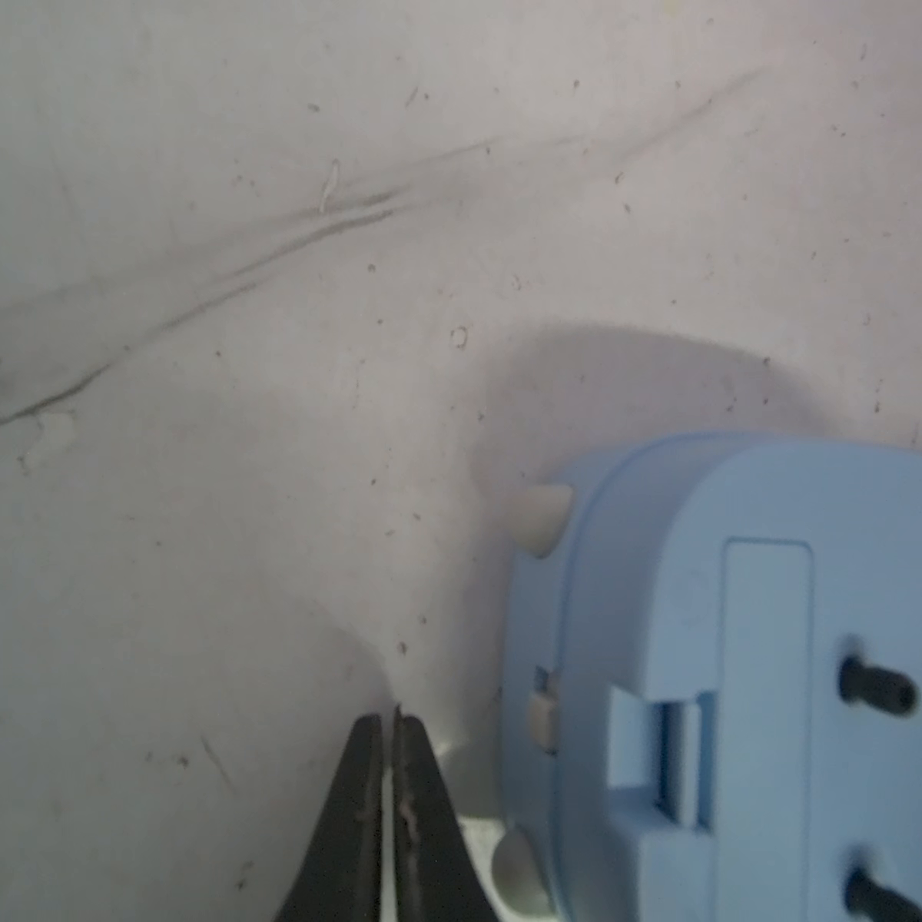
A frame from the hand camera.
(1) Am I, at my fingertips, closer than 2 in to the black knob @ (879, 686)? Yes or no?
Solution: no
